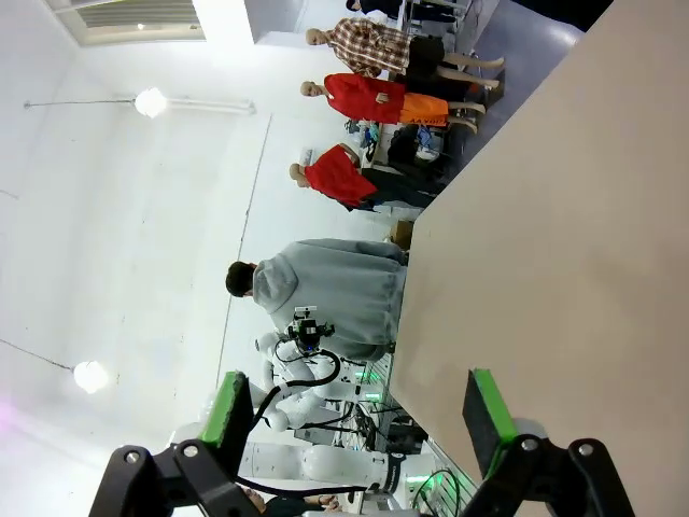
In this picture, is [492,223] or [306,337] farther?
[306,337]

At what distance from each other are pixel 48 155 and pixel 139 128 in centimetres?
132.1

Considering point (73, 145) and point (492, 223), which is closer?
point (492, 223)

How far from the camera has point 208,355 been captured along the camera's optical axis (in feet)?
14.497

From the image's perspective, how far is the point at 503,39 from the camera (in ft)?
9.331

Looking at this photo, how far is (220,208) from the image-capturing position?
460.0cm

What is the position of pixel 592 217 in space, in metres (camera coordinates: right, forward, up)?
(0.261, 0.354, 0.052)

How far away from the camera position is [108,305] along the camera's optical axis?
14.012ft

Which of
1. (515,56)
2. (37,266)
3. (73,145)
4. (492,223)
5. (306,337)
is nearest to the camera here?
(492,223)

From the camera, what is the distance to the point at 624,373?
26.5 centimetres

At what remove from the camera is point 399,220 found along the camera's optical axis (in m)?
4.768

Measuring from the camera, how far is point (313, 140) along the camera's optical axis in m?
4.809

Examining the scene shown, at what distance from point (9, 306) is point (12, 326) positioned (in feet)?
0.827

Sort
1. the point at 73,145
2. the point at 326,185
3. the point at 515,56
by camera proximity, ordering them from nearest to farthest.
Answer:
the point at 515,56 → the point at 326,185 → the point at 73,145

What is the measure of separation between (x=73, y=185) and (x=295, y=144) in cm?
305.5

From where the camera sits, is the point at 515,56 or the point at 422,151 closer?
the point at 515,56

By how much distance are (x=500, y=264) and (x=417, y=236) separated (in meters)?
0.674

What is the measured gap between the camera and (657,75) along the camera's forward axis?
245 millimetres

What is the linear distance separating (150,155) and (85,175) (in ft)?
3.307

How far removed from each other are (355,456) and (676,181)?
104.3 centimetres

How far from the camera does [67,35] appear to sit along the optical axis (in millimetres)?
3505

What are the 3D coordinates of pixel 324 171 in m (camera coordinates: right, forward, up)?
(-0.185, 3.312, 0.814)

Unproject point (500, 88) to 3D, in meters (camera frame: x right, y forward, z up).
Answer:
(1.303, 2.890, 1.496)
